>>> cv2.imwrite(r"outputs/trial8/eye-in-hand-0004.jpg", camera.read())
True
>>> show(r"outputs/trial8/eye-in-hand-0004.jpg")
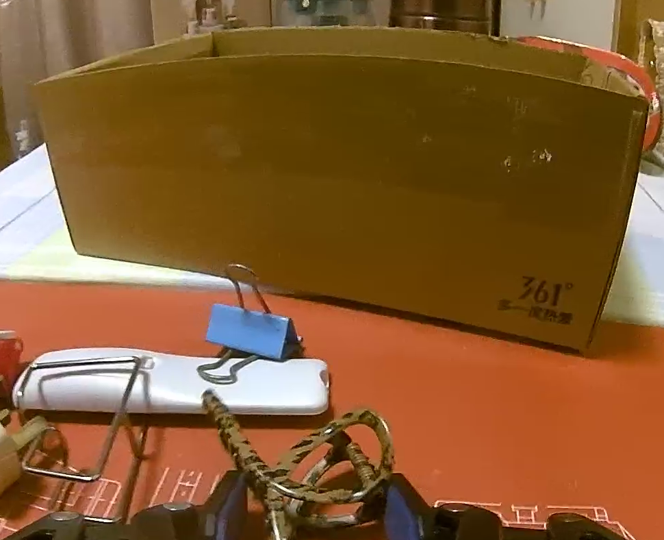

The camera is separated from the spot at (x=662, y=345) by 10in.
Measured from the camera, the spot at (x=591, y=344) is 10in away.
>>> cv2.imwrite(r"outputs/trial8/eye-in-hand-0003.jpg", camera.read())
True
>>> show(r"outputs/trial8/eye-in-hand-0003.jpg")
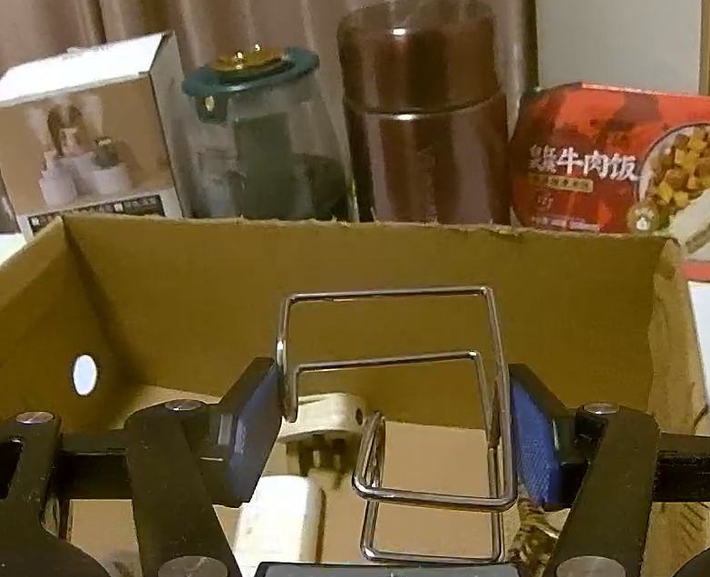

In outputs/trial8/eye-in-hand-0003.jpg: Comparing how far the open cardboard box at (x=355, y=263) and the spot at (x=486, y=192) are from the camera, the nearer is the open cardboard box at (x=355, y=263).
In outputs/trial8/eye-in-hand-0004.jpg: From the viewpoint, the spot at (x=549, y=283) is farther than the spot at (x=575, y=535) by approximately 6in.
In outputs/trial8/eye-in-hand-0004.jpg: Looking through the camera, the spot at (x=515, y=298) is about 9in away.
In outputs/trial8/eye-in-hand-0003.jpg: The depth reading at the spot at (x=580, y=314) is 12in.
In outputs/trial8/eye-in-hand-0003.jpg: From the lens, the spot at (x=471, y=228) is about 12in away.
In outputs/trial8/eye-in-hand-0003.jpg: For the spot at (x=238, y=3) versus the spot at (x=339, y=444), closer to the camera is the spot at (x=339, y=444).
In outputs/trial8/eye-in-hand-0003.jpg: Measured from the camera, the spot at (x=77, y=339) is 16in away.
